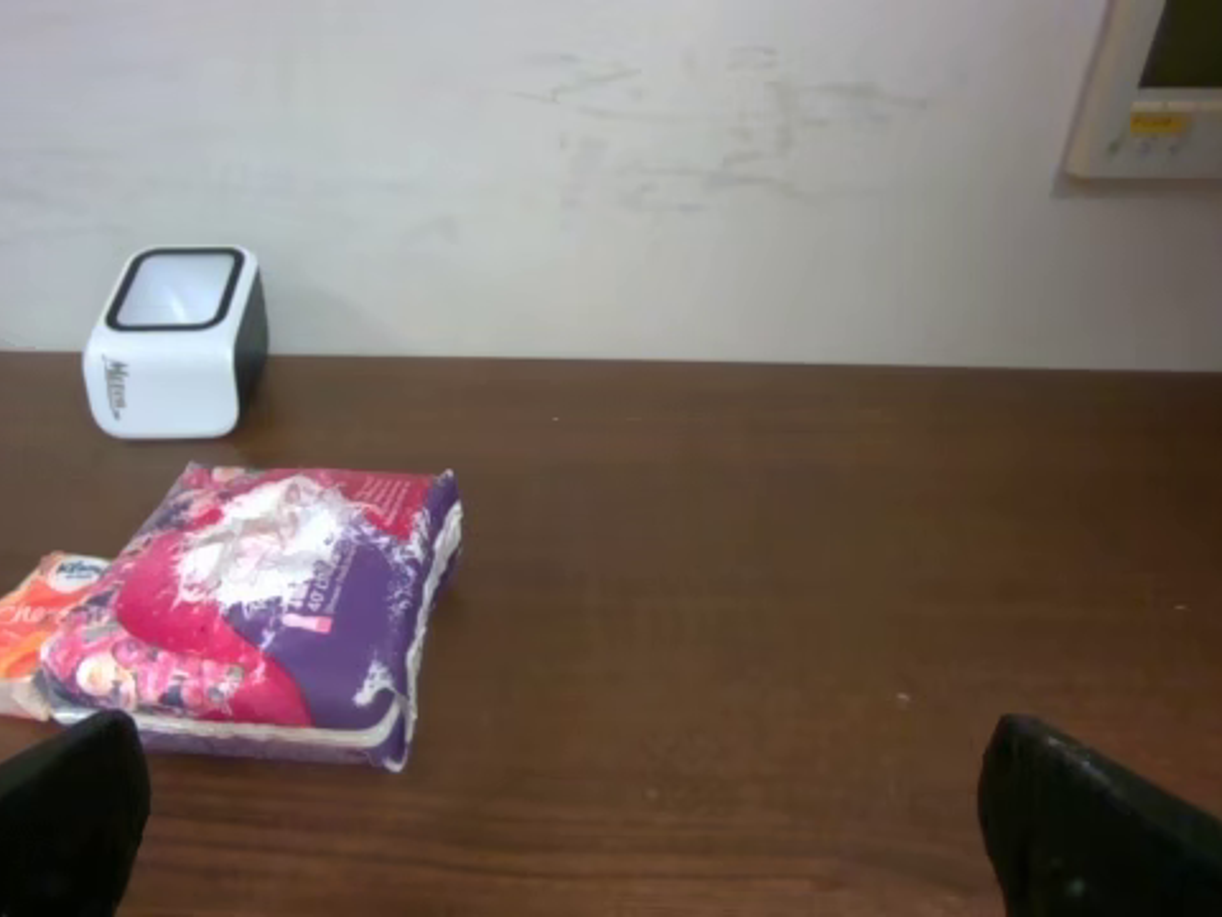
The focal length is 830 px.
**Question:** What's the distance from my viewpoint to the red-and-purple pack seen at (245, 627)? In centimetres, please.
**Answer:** 27.6

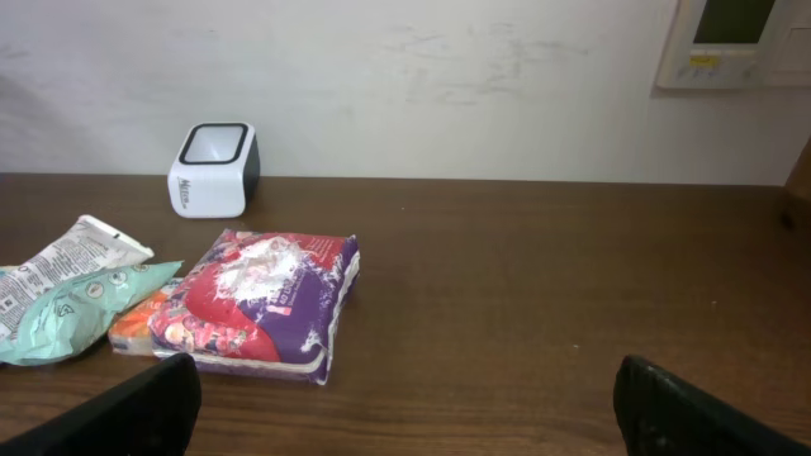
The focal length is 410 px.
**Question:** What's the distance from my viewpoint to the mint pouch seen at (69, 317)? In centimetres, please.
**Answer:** 28.9

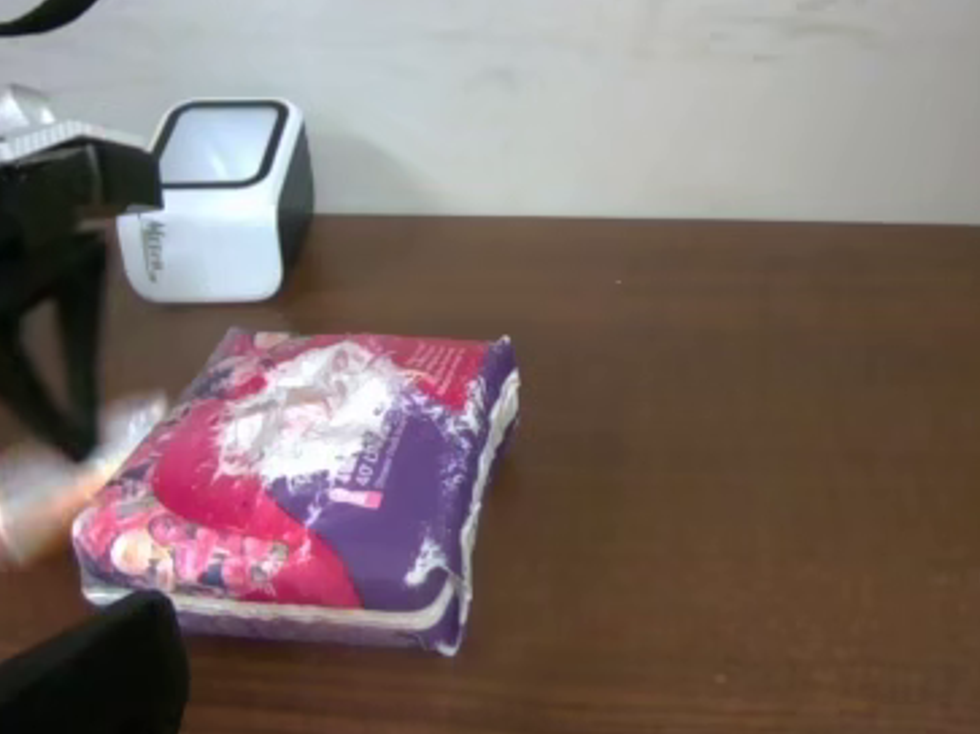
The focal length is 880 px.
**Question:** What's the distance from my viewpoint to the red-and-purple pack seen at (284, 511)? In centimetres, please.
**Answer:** 27.4

